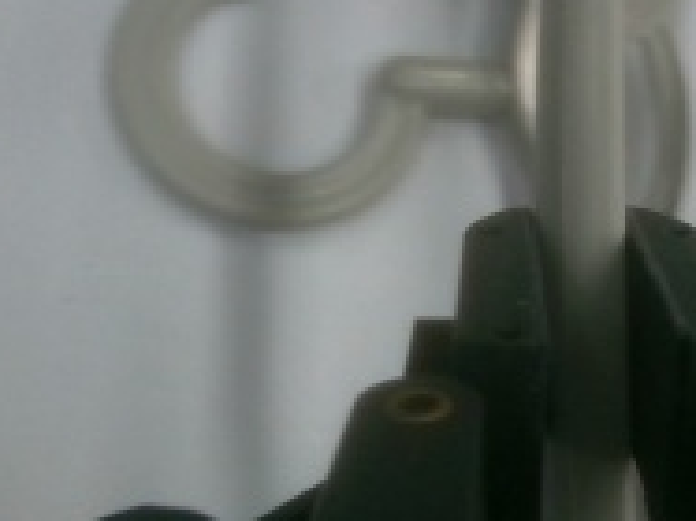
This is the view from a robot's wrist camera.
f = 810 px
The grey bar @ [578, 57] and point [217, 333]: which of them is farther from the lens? point [217, 333]
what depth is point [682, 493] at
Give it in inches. 2.9
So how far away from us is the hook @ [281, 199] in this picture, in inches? 7.0
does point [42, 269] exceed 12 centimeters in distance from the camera yep
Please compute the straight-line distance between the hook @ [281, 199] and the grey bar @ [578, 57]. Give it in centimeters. 9.5
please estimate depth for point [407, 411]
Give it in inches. 2.8
